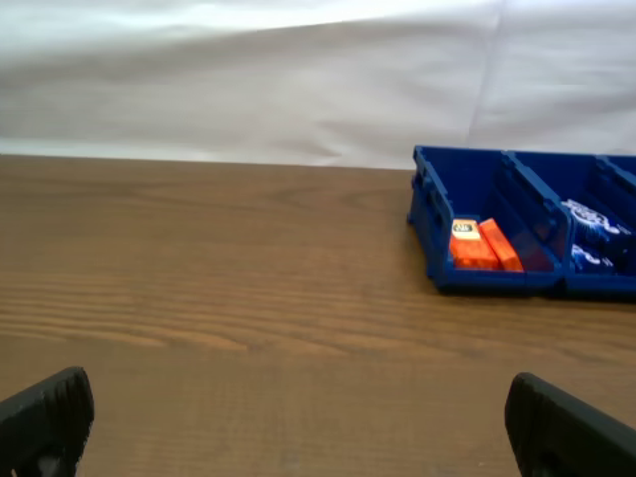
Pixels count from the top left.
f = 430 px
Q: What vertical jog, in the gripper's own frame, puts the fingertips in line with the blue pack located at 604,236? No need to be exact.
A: Down 0.09m.
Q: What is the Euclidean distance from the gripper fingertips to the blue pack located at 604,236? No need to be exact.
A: Roughly 0.40m.
